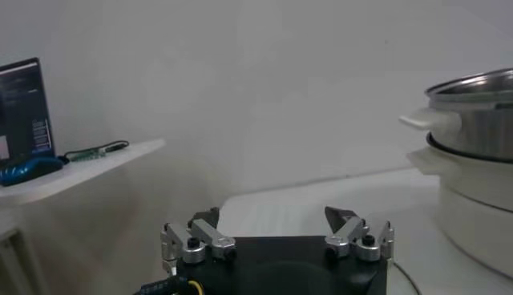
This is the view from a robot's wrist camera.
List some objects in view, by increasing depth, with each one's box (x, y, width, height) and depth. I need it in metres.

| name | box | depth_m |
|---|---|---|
| white electric steamer pot | [400, 69, 113, 208] | 0.296 |
| blue computer mouse | [0, 157, 63, 29] | 0.434 |
| black laptop | [0, 58, 55, 107] | 0.632 |

